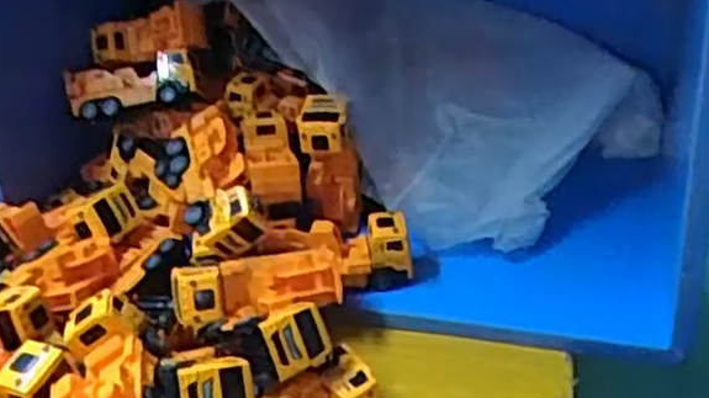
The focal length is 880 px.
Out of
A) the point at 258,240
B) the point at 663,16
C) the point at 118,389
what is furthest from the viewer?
the point at 663,16

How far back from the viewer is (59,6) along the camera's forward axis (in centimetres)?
79.2

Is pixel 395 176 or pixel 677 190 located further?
pixel 677 190

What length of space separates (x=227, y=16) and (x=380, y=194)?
21.0 cm

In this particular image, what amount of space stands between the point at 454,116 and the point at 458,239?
0.10m

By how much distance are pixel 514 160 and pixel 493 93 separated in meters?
0.07

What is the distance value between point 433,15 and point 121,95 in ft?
0.86

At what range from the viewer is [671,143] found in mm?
728

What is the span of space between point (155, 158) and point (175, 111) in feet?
0.20

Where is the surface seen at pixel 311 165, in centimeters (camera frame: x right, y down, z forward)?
(-3.3, -2.6, 67.0)

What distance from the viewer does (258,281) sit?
0.58m

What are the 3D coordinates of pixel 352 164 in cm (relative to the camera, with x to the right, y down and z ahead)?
(-0.2, -2.7, 66.9)

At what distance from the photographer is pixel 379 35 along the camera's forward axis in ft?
2.31

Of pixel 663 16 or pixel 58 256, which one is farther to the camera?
pixel 663 16

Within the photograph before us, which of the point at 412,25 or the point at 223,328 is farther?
the point at 412,25

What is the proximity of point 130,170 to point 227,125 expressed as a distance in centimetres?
9.4

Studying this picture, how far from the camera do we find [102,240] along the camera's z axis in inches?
23.84

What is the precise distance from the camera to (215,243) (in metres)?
0.57

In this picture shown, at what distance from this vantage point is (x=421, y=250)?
0.65 meters

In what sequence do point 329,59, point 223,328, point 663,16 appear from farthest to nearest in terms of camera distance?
point 663,16, point 329,59, point 223,328

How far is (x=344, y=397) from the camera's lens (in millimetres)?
504

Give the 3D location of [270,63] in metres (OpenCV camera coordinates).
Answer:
(-0.068, -0.111, 0.716)

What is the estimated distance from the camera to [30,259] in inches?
22.92
